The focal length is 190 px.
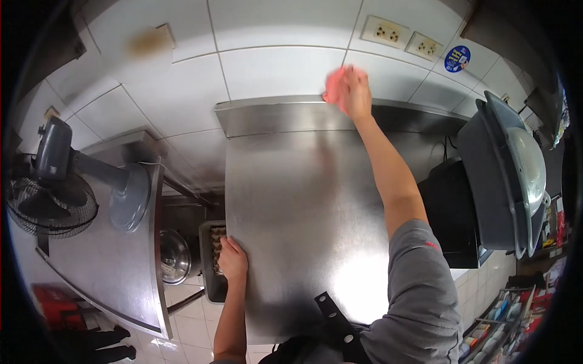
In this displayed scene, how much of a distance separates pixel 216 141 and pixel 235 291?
51.0 cm

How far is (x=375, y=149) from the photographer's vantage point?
0.378 meters

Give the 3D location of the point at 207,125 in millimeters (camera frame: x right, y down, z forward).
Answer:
(-266, -171, 530)

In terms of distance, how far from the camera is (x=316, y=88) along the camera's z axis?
1.765 ft

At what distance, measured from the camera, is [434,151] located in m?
0.703

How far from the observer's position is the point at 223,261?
0.443m

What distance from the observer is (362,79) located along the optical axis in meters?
0.391

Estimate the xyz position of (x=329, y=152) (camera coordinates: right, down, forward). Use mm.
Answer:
(156, -110, 752)

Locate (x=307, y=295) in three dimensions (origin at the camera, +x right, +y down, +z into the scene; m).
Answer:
(0.043, 0.332, 0.459)

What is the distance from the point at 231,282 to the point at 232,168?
0.345m

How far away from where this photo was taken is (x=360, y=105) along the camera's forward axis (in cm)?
40.7

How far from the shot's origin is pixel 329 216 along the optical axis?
1.748 ft

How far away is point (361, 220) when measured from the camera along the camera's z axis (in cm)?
53.6

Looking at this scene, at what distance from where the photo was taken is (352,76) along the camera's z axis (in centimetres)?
40.3
